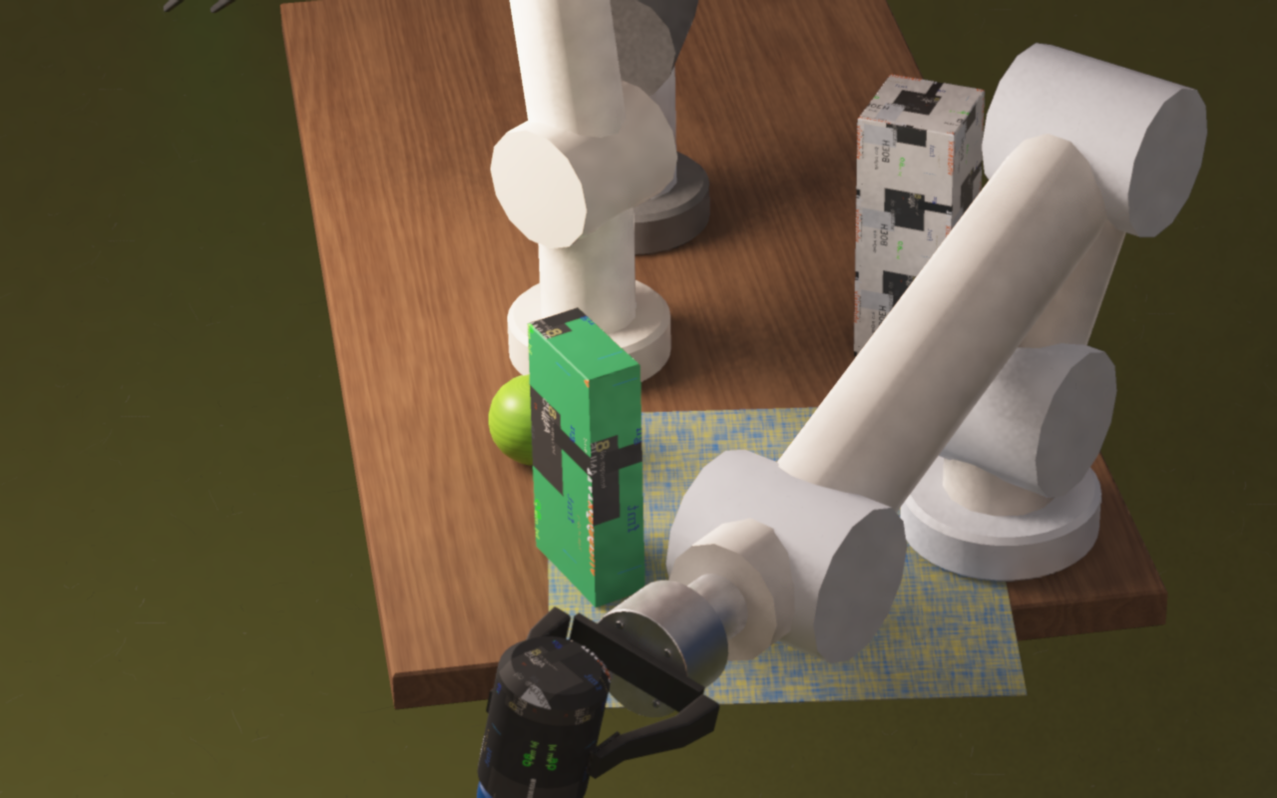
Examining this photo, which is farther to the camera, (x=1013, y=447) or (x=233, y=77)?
(x=233, y=77)

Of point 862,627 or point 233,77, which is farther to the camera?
point 233,77

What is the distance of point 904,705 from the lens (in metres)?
3.652

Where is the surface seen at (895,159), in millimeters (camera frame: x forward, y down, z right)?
(2505, -164, 175)

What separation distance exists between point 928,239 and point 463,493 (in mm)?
366

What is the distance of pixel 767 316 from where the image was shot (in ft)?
8.702

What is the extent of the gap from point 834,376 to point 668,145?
0.205 m

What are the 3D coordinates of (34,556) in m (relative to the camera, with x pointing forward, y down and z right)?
(3.897, 0.167, -0.641)

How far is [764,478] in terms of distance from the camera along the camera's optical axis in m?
2.196

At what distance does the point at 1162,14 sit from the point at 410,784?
1851 millimetres

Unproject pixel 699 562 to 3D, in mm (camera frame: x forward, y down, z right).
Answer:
(2160, 96, 36)

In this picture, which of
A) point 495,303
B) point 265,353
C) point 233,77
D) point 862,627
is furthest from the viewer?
point 233,77

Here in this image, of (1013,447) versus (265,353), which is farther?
(265,353)

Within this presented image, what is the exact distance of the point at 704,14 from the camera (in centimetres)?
305.6

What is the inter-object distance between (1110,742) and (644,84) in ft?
3.910

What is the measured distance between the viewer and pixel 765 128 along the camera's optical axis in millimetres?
2889

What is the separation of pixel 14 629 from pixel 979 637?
5.579 ft

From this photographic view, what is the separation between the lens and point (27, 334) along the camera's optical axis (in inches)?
168.18

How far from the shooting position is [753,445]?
2510mm

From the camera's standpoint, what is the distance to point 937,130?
2484 mm

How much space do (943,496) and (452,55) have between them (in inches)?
30.83

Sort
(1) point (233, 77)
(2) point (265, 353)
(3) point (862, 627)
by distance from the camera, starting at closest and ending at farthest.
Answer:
(3) point (862, 627)
(2) point (265, 353)
(1) point (233, 77)

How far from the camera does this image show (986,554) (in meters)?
2.358
